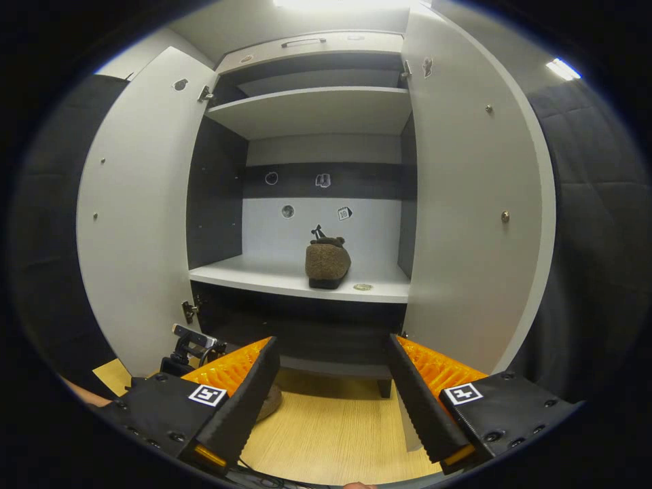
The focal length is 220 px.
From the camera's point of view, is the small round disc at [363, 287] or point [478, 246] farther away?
small round disc at [363, 287]
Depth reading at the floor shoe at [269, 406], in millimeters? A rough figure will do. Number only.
315
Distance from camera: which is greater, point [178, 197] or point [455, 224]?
point [178, 197]
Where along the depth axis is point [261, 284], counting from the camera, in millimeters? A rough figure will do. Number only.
407
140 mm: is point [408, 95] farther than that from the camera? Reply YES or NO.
YES.
